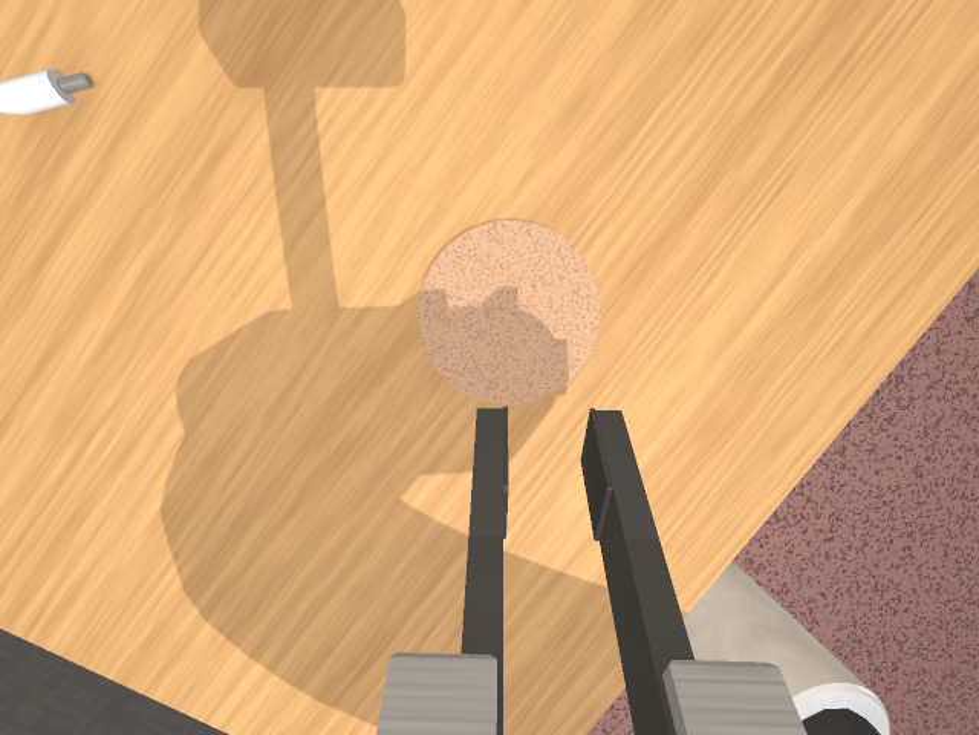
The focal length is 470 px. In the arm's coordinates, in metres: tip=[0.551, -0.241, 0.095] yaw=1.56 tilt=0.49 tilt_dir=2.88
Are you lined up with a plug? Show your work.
Plug: at (40, 92)
Going straight down, the gripper lands at: (499, 370)
Gap right in the picture ≈ -0.182 m
Gap up in the picture ≈ 0.113 m
Picture right, in the arm's axes = (cos(yaw), sin(yaw)) = (cos(1.56), sin(1.56)) = (0.011, 1.000)
Picture up, in the arm's axes = (-sin(yaw), cos(yaw)) = (-1.000, 0.011)
Move = gap right · picture right + gap up · picture up = -0.182 · (0.011, 1.000) + 0.113 · (-1.000, 0.011) = (-0.115, -0.181) m
Goal = tip + move = (0.551, -0.241) + (-0.115, -0.181) = (0.436, -0.422) m
Distance to move = √((-0.115)² + (-0.181)²) = 0.214 m
Lined up (within 0.02 m)? 0.214 ≥ 0.02, so no
